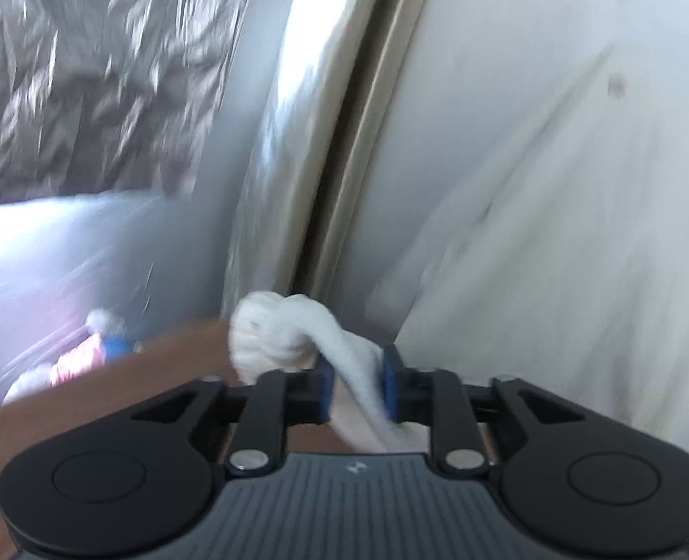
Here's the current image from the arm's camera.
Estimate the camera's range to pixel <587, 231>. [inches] 17.0 inches
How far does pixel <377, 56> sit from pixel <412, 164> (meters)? 0.274 meters
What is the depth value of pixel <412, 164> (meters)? 0.849 meters
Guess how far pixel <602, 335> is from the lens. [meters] 0.421 meters
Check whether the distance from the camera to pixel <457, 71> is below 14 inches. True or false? false
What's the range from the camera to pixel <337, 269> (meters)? 1.003 meters
